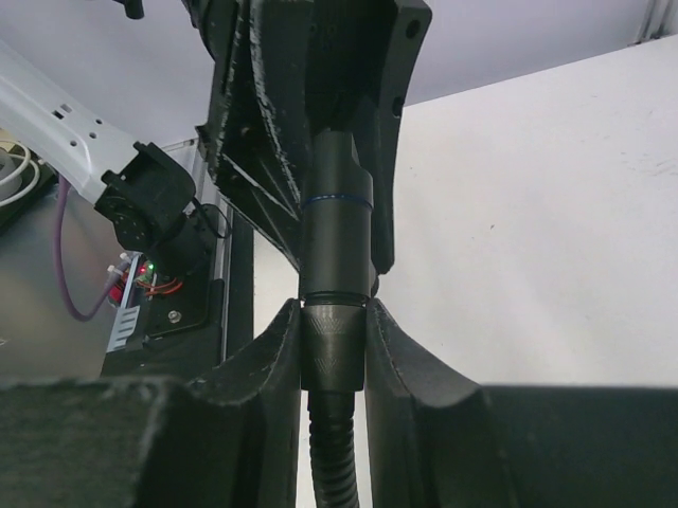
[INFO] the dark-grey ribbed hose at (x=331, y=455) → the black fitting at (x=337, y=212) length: 3.0 inches
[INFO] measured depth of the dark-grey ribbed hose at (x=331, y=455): 4.9 inches
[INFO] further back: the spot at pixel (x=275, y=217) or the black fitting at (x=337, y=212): the spot at pixel (x=275, y=217)
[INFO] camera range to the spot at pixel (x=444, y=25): 25.3 inches
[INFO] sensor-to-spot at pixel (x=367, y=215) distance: 5.5 inches
